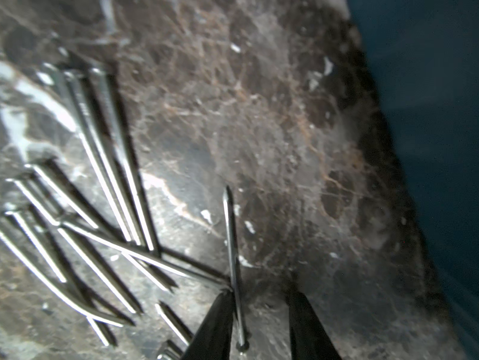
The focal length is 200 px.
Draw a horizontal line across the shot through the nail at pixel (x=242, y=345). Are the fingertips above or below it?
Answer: above
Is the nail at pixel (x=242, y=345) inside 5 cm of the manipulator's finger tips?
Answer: yes
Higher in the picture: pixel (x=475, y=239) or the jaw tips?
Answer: pixel (x=475, y=239)
